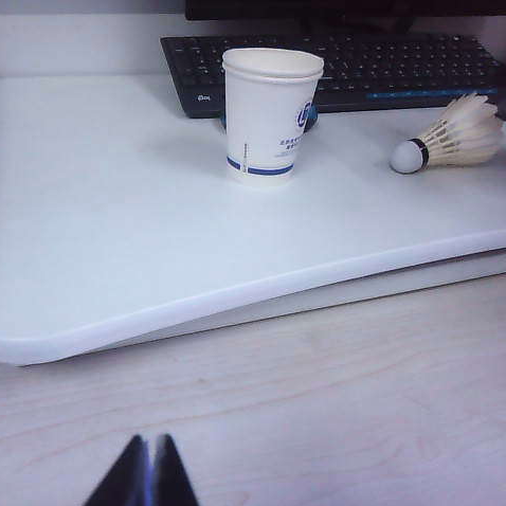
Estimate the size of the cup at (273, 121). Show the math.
Physical span ≈ 10.3 cm
Endpoints: (273, 49), (273, 183)
Span in pixels = 183 - 49 = 134 px
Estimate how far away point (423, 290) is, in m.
0.379
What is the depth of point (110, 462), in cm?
25.1
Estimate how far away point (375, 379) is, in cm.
30.5
